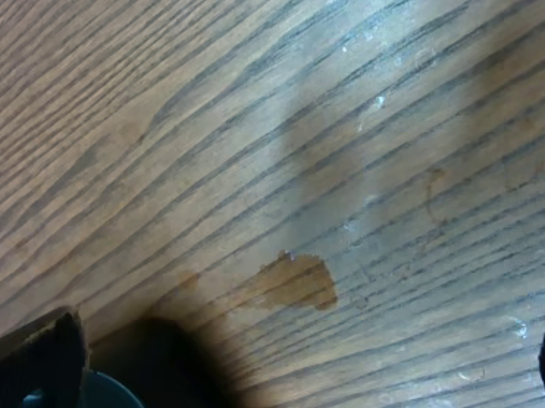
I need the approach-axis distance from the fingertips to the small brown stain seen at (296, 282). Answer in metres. Something like 0.079 m.
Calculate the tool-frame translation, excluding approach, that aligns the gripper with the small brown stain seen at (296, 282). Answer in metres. It's 0.007 m left and 0.051 m down.
